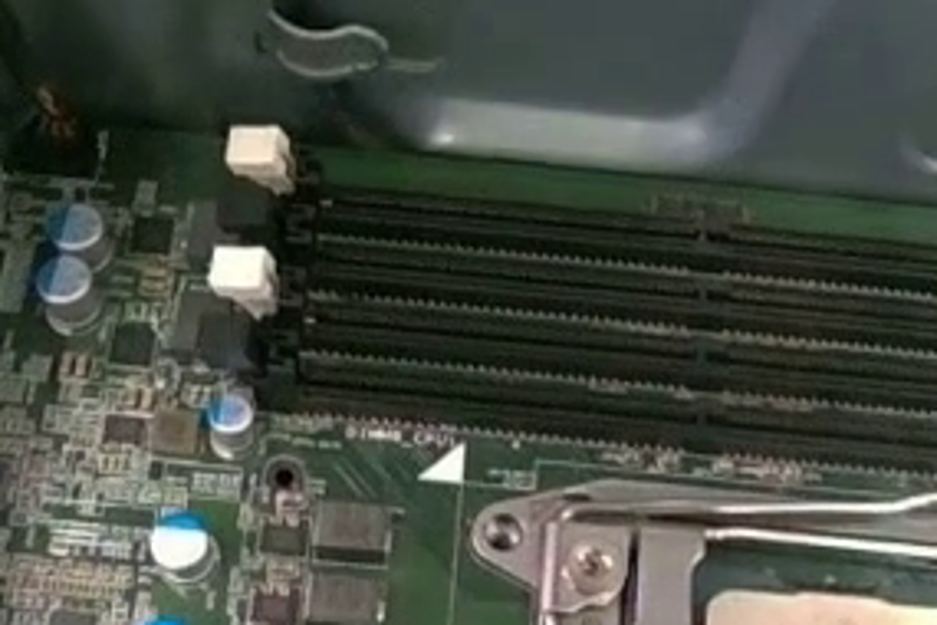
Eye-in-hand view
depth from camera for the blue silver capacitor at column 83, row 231 Roughly 19.2 centimeters.
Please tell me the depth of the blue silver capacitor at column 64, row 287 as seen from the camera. Roughly 18.8 centimeters.
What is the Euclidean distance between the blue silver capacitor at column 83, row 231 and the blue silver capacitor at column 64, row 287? Roughly 0.9 centimeters.
